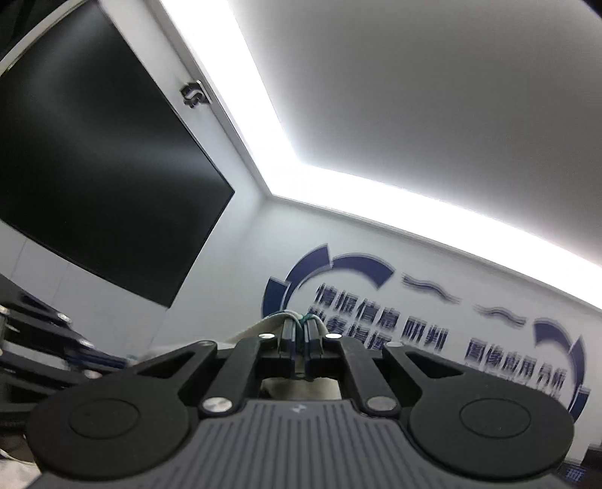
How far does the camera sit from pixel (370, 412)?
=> Roughly 2.1 inches.
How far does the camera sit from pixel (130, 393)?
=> Roughly 2.1 inches.
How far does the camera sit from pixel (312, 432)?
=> Roughly 1.9 inches.
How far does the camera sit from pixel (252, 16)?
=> Roughly 32.2 inches.
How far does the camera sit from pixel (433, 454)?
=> Roughly 1.5 inches.
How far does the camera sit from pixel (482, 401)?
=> Roughly 2.0 inches.
